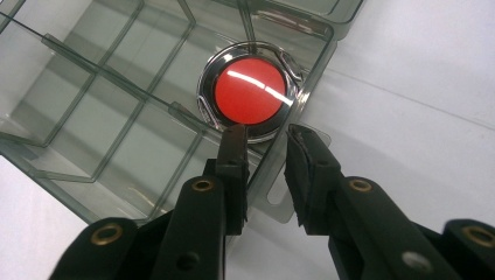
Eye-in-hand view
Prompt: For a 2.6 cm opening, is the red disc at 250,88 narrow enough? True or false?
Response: False

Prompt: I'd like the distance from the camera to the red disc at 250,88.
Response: 14.2 cm

